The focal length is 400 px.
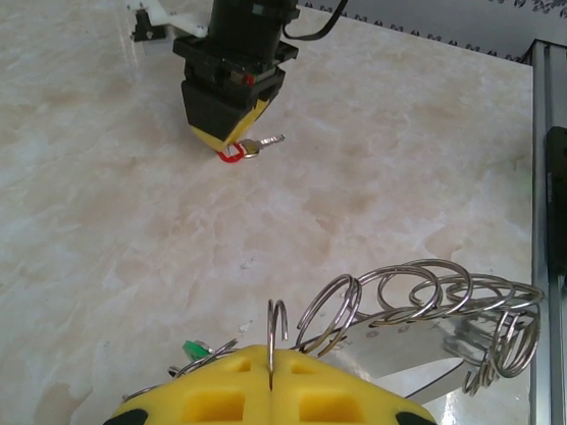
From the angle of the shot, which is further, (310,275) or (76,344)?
(310,275)

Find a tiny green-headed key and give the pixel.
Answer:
[195, 349]

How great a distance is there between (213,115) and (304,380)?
28.5 cm

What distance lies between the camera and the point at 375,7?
640 millimetres

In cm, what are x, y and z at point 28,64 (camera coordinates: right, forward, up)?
(-29.5, 45.3, 17.1)

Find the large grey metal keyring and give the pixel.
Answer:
(428, 301)

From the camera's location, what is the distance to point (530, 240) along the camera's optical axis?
0.357 m

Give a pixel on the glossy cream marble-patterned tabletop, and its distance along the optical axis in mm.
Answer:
(72,230), 319 mm

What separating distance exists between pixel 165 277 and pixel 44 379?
10.1 centimetres

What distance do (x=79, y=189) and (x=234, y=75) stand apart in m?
0.170

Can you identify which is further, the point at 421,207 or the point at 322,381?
the point at 421,207

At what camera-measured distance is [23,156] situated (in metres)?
0.364

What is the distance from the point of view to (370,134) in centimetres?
42.8

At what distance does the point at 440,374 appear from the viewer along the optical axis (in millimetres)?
274

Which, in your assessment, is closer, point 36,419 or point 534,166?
point 36,419

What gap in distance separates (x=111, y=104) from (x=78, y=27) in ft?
0.584

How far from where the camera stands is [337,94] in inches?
18.41

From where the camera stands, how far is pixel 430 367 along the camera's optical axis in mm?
275

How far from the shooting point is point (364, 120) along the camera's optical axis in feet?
1.448

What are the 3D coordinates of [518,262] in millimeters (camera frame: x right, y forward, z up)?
(197, 340, -42)
